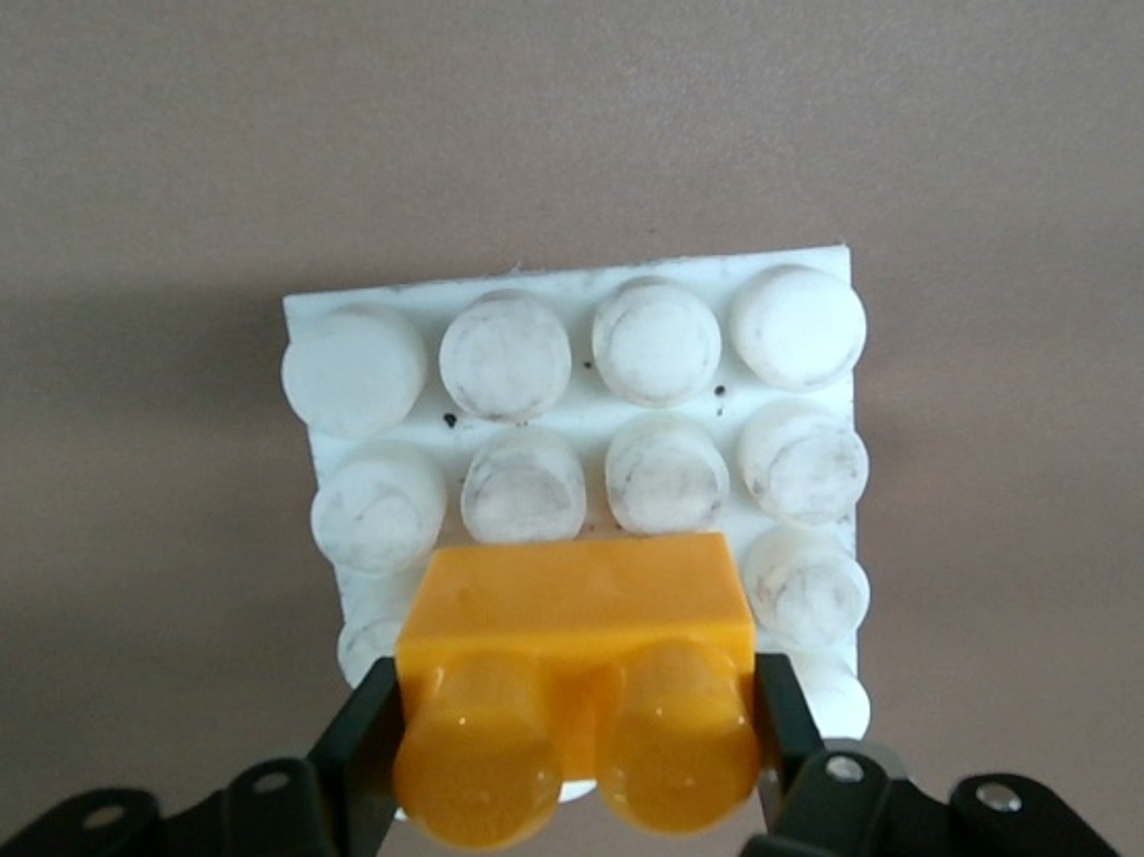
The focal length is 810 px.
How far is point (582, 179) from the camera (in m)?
0.175
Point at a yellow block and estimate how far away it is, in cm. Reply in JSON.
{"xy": [561, 660], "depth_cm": 13.8}
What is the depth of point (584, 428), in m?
0.173
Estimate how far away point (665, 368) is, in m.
0.161
